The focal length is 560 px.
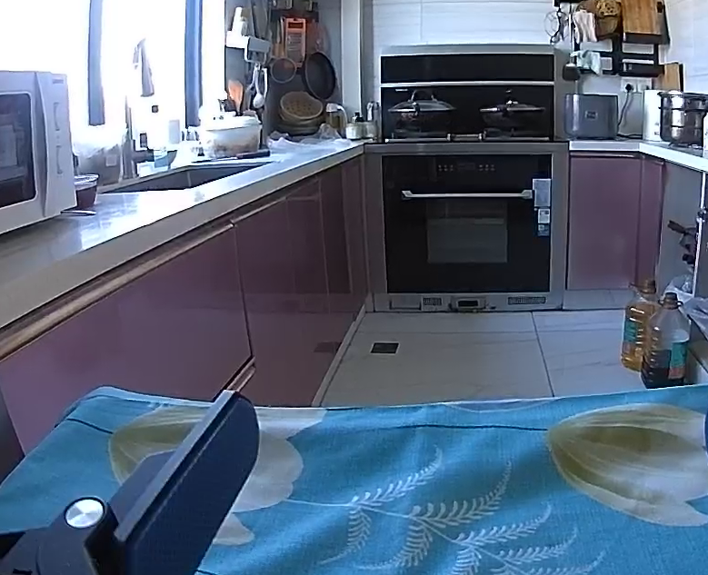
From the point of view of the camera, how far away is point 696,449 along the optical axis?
0.330 metres

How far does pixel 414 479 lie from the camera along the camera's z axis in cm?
34.8

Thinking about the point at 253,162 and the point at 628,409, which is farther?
the point at 253,162

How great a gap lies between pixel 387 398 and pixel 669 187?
1.364m

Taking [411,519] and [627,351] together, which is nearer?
[411,519]

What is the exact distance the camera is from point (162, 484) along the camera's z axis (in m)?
0.089

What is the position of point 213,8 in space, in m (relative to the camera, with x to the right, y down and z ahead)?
(-0.674, -1.184, 2.197)

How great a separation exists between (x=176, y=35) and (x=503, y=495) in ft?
7.707

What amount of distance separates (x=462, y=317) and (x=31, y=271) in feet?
7.026

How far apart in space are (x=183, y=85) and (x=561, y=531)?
7.916 ft

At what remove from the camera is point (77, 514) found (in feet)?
0.252

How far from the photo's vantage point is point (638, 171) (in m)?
2.220

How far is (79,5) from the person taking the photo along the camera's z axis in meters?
1.463

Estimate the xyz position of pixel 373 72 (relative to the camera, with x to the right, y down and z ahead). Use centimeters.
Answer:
(7.3, -114.5, 285.1)

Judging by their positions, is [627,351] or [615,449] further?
[627,351]

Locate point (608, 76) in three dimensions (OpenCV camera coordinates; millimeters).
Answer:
(1306, -1110, 2569)

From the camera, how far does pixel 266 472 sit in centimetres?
37.0

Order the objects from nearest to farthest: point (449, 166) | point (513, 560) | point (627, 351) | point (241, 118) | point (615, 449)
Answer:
point (513, 560) < point (615, 449) < point (627, 351) < point (241, 118) < point (449, 166)

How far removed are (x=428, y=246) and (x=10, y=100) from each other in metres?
2.026

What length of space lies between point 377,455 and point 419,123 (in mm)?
2342

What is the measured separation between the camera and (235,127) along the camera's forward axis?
208.8 centimetres

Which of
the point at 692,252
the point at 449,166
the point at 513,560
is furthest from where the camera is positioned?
the point at 449,166

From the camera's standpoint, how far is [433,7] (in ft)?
8.845
